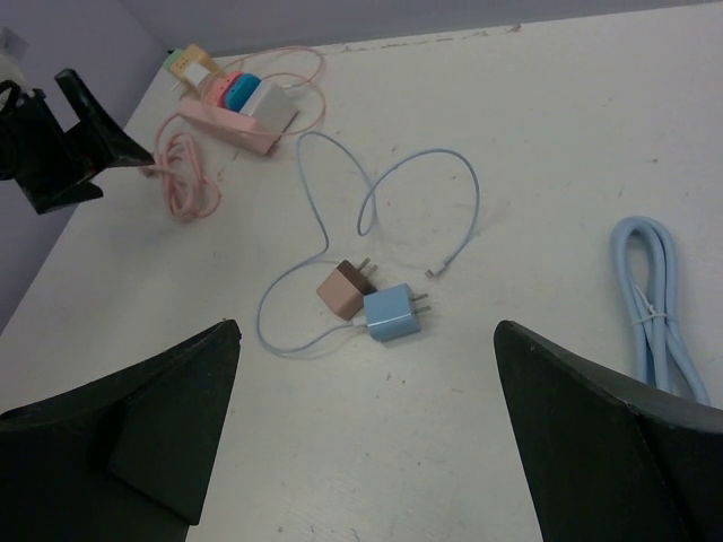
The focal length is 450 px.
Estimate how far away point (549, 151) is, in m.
0.425
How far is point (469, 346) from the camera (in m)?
0.380
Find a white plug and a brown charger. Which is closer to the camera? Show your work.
White plug: at (271, 102), depth ≈ 56.4 cm
Brown charger: at (342, 288), depth ≈ 42.4 cm
Depths: 42.4 < 56.4
Answer: brown charger
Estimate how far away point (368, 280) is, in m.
0.447
